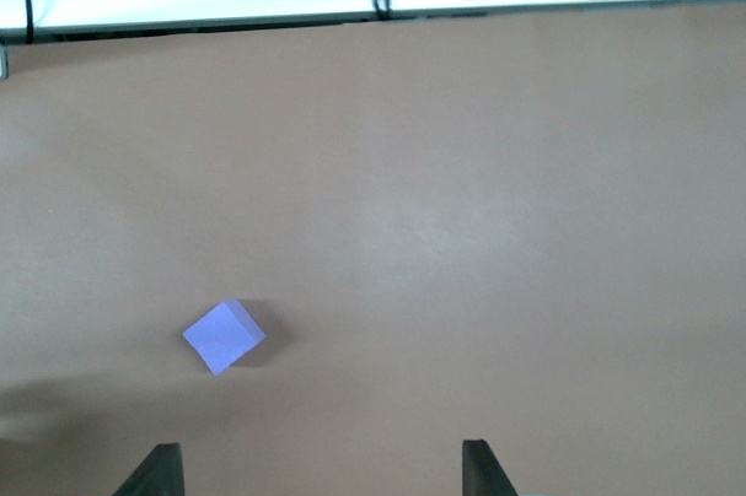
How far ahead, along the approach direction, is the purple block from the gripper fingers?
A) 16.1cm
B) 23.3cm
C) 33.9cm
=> C
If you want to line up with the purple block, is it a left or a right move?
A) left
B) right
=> A
